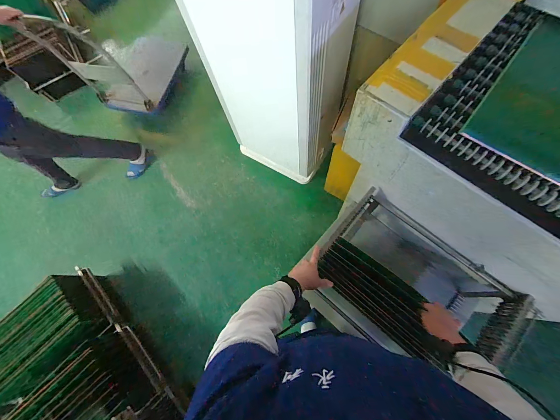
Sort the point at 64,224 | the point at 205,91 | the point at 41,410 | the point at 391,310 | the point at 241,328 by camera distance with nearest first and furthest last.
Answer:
the point at 241,328, the point at 391,310, the point at 41,410, the point at 64,224, the point at 205,91

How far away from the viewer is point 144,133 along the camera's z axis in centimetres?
201.0

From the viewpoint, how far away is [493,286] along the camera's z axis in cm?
77.9

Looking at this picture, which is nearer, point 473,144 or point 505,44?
point 473,144

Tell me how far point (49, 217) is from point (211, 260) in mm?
1313

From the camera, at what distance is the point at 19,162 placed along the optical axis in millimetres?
1705

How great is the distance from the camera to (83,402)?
3.727ft

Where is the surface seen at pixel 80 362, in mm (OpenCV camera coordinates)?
(-937, 714, 1138)

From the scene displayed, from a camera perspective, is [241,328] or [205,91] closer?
[241,328]

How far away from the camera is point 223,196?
1.786 meters

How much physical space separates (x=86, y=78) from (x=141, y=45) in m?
0.526

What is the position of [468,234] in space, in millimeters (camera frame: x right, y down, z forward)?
(549, 72, 710)

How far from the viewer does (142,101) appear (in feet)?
6.294

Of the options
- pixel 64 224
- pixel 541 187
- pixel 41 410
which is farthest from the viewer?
pixel 64 224

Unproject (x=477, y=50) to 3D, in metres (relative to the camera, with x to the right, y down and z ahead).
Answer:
(0.614, -0.494, 0.756)

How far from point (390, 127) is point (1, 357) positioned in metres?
1.849

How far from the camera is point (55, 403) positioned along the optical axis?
1081 millimetres

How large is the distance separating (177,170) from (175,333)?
3.799 ft

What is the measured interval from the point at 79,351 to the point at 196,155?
4.543 feet

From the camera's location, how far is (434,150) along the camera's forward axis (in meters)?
0.661

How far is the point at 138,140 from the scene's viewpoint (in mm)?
2003

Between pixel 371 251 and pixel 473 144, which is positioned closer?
pixel 473 144

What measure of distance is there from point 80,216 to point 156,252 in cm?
68.8
